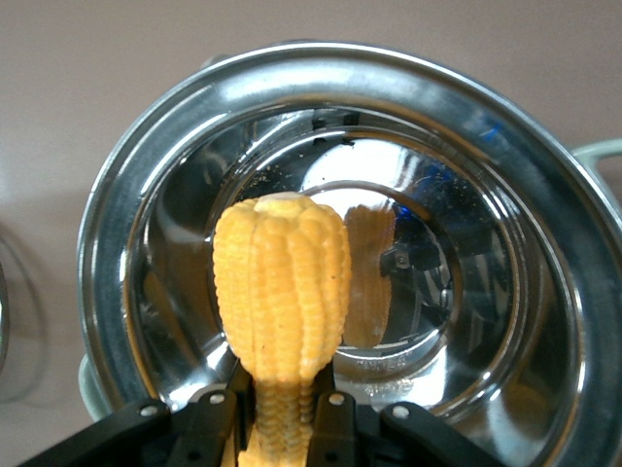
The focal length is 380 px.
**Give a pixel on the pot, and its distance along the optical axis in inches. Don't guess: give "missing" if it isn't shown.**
(526, 195), 5 inches

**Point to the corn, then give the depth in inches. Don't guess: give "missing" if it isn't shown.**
(281, 281), 5 inches

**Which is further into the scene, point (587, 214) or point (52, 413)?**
point (52, 413)

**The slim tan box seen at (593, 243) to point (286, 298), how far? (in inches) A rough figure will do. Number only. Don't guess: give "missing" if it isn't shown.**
missing

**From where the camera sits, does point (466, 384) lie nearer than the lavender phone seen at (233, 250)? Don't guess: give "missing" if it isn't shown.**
missing

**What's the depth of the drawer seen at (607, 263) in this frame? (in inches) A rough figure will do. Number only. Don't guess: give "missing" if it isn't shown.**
missing

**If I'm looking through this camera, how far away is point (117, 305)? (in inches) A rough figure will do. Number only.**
7

